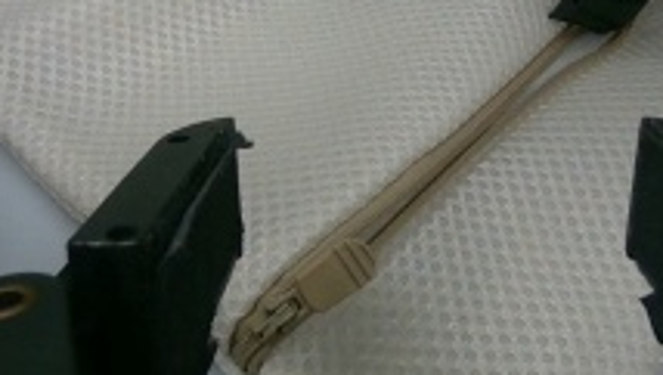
| more distant of the spot at (x=360, y=367) / the spot at (x=196, y=75) | the spot at (x=196, y=75) |
| line length the spot at (x=602, y=94) to the spot at (x=432, y=178) | 0.06 m |
| camera range to the spot at (x=568, y=97) | 0.19 m |
| depth reading for the spot at (x=602, y=94) | 0.19 m |
| the spot at (x=360, y=367) → the spot at (x=196, y=75) length | 0.10 m |
| farther target (the spot at (x=184, y=17), the spot at (x=432, y=178)) | the spot at (x=184, y=17) |
| the spot at (x=432, y=289) depth value | 0.16 m |
